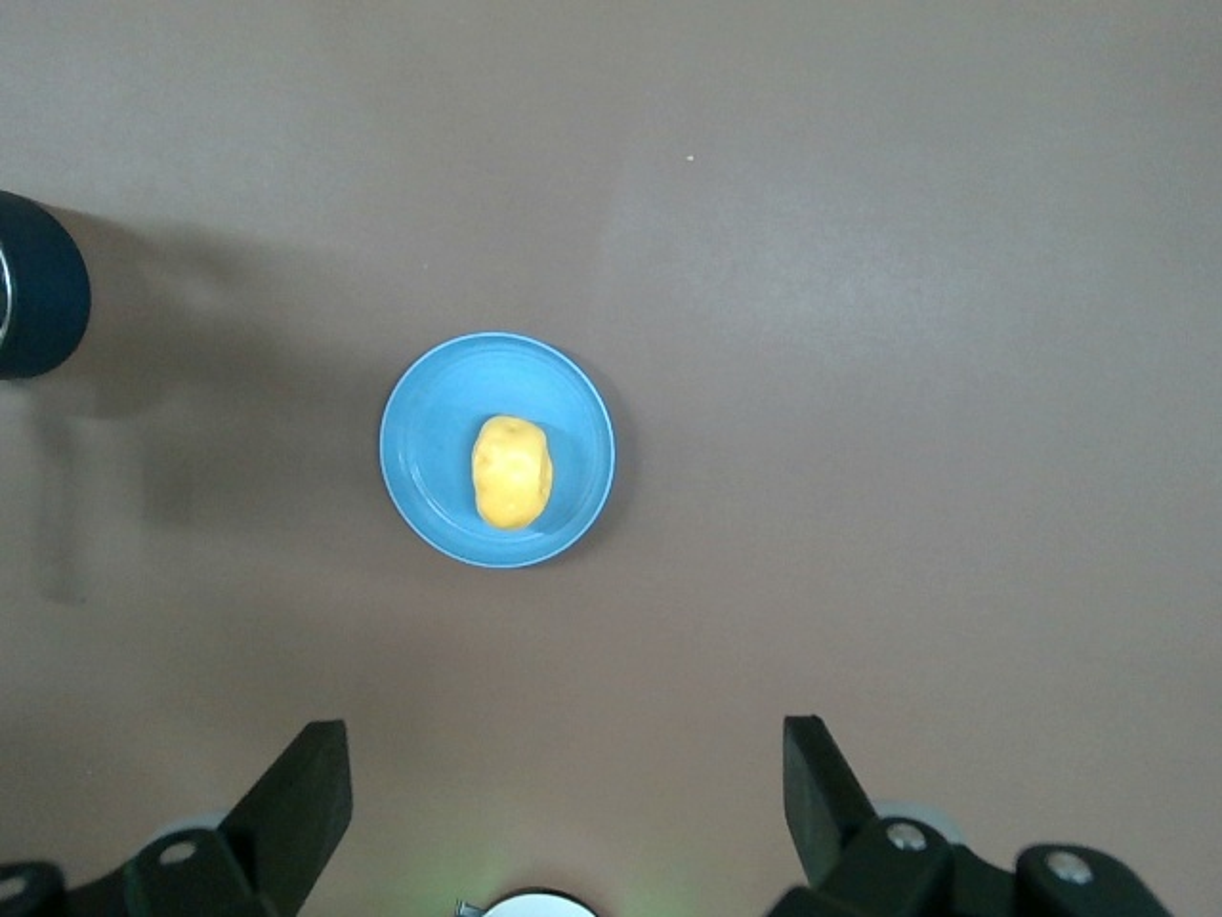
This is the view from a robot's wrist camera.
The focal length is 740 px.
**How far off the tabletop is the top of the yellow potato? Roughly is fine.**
approx. 0.06 m

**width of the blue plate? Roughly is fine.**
approx. 0.20 m

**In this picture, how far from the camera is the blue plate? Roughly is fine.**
approx. 0.63 m

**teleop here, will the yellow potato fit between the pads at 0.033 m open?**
nope

